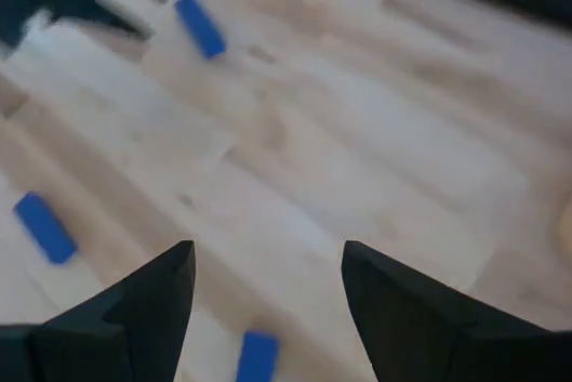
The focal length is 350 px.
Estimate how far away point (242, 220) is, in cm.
29.6
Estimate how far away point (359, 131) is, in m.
0.296
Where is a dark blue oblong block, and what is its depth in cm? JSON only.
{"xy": [42, 223], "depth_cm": 32.6}
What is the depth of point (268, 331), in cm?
26.5
